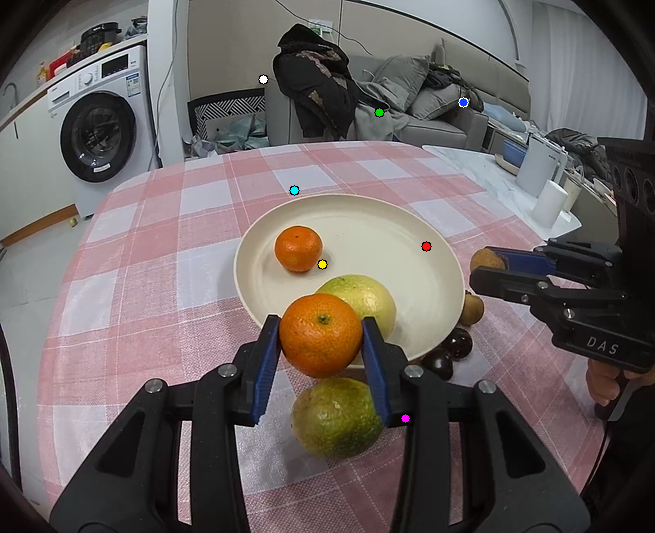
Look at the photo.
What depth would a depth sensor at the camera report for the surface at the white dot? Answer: 1470 mm.
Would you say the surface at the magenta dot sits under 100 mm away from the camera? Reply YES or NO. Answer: YES.
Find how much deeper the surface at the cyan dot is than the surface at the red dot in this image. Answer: 101 mm.
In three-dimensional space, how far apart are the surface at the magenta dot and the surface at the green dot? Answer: 1416 mm.
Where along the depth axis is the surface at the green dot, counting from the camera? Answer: 1174 mm.
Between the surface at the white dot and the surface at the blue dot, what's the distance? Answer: 1488 mm.
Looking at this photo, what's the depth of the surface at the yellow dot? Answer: 258 mm.
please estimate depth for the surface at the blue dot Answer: 1387 mm.
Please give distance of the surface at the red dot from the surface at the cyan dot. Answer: 210 mm.
